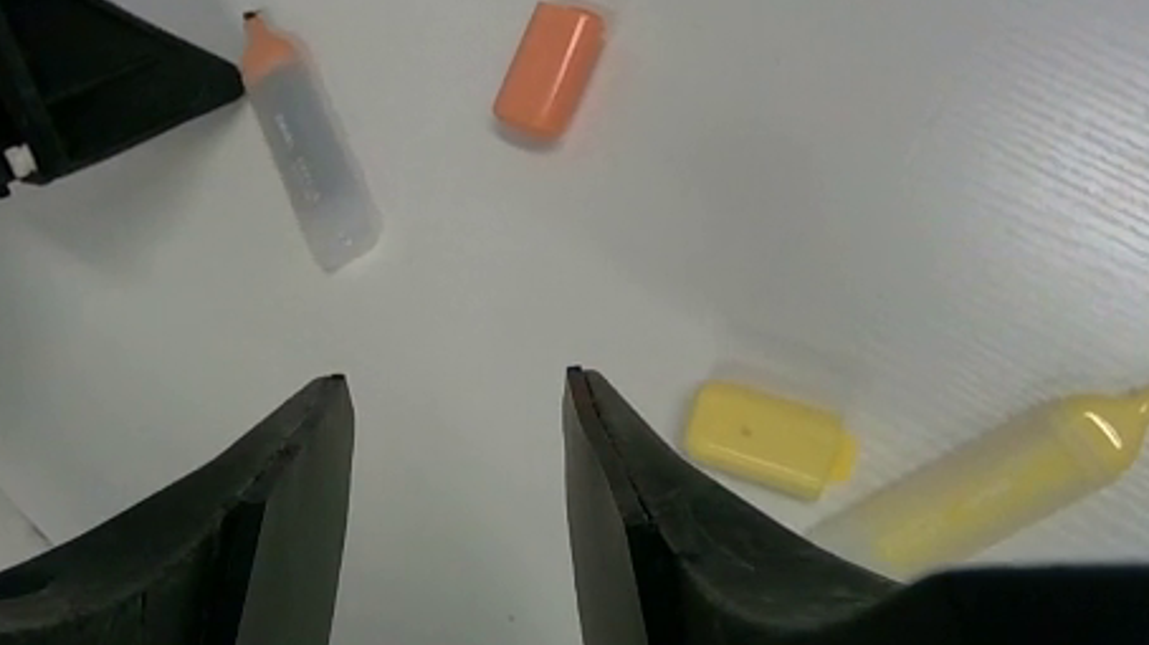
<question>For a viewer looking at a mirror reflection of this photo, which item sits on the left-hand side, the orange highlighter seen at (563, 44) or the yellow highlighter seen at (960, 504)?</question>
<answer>the yellow highlighter</answer>
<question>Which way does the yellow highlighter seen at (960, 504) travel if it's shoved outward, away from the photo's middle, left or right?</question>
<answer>right</answer>
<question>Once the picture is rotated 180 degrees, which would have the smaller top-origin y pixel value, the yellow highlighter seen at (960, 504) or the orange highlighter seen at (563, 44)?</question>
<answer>the yellow highlighter</answer>
